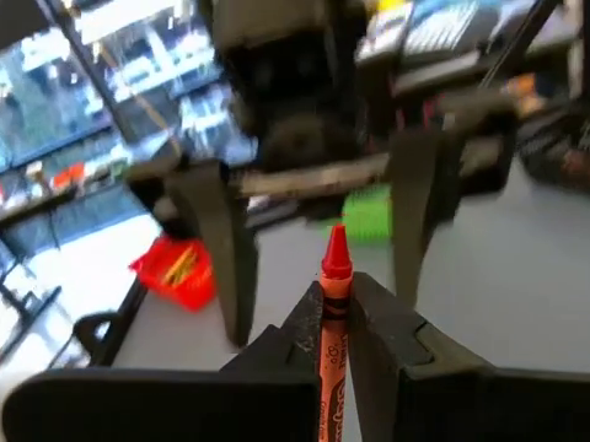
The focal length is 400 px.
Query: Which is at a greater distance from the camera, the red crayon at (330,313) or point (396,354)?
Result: The red crayon at (330,313).
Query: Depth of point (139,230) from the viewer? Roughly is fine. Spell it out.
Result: Three thousand three hundred forty-two millimetres.
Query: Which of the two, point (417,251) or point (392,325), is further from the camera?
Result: Point (417,251).
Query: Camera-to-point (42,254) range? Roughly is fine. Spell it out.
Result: Three thousand five hundred seven millimetres.
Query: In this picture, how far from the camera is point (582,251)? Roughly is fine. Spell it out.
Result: Three hundred eighty-five millimetres.
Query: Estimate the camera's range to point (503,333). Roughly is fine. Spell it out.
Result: Three hundred thirty-eight millimetres.
